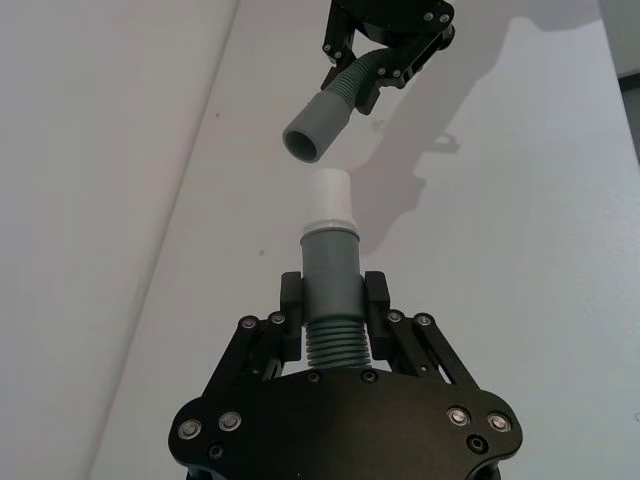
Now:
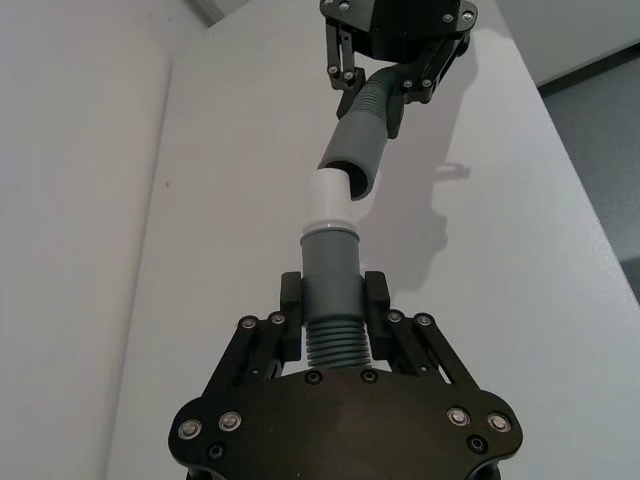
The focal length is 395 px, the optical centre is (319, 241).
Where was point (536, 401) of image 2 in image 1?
[544, 363]
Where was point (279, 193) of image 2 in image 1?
hidden
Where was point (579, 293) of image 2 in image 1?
[613, 268]
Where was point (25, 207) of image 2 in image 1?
[91, 112]
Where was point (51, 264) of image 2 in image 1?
[107, 169]
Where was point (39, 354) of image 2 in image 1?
[88, 246]
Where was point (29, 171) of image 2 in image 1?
[99, 79]
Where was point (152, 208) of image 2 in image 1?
[204, 136]
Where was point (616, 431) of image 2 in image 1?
[620, 402]
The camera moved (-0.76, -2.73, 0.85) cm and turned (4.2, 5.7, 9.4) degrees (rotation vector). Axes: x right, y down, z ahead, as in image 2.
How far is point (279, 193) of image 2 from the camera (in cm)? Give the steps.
Same point in image 1: hidden, so can't triangulate
Depth ≈ 39.8 cm
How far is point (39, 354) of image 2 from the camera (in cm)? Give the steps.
Same point in image 1: (88, 246)
Lens distortion: small
Corrected for the turn = (88, 246) rotated by (-4.2, -5.7, -9.4) degrees = (37, 320)
Parallax in y = 320 − 354 = -34 px
Pixels from centre = 320 − 241 = 79 px
Depth = (focal length × move down − pixels from centre × move ahead) ÷ parallax = (395 × (-2.73) − 79 × 0.85) ÷ (-34) = (-1078.35 − 67.15) ÷ (-34) = -1145.5 ÷ (-34) = 33.7 cm
